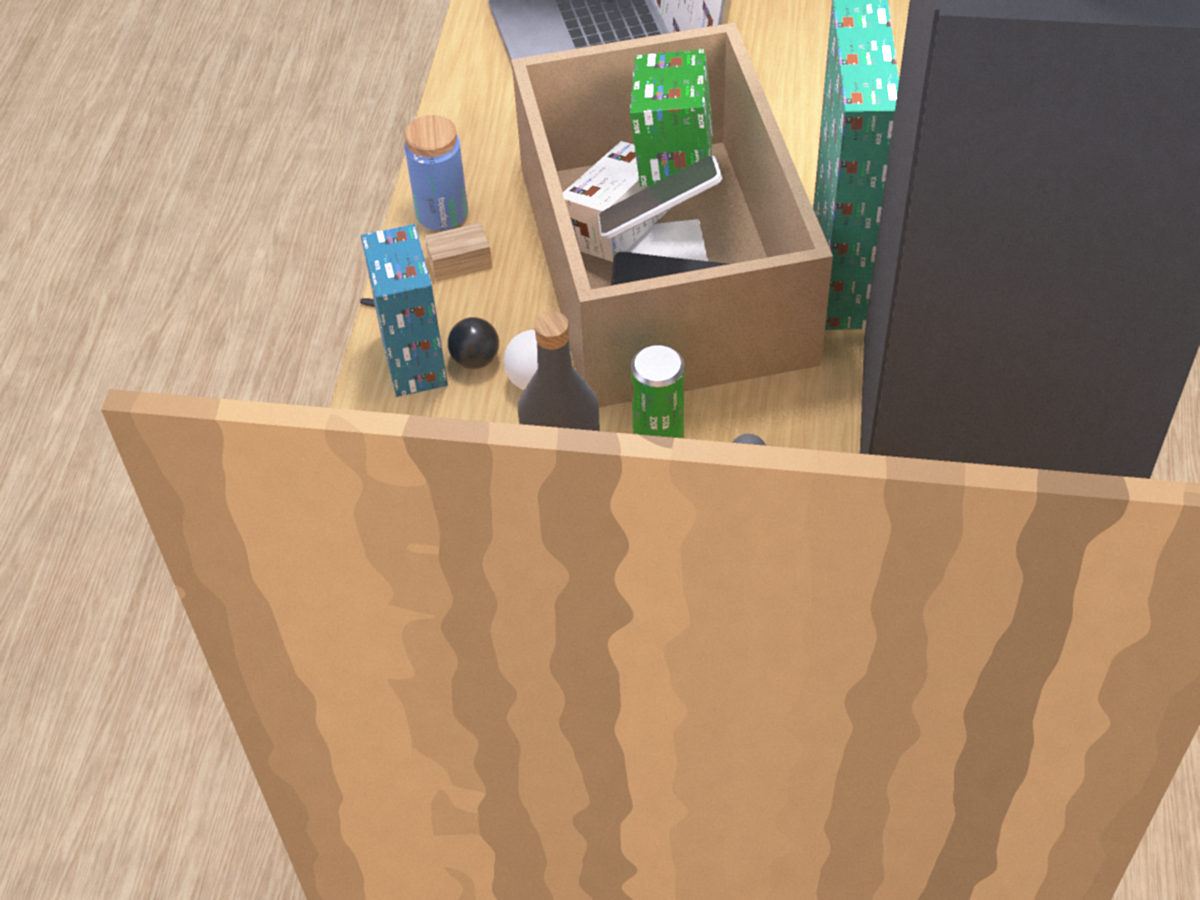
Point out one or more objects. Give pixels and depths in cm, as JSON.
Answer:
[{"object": "ball", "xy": [473, 343], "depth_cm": 182.6}, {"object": "phone", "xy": [659, 197], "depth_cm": 180.7}]

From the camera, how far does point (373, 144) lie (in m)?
3.19

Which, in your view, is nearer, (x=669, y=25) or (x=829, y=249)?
(x=829, y=249)

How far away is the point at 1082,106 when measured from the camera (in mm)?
1253

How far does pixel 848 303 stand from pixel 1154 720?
615 mm

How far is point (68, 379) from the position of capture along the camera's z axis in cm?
286.1

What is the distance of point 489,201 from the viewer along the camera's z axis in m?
2.03

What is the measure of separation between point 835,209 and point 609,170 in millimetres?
296

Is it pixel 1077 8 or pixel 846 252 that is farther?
pixel 846 252

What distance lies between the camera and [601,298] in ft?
5.57

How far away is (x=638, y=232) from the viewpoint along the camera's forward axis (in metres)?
1.93

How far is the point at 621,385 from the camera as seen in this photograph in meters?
1.81

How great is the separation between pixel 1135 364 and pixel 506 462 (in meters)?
0.58

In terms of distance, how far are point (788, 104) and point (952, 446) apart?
27.03 inches

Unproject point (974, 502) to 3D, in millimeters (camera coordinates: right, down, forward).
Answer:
(264, 37, 1206)

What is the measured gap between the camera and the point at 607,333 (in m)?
1.74

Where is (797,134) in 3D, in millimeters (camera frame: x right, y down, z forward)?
(241, -384, 2081)

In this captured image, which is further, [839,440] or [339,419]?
[839,440]
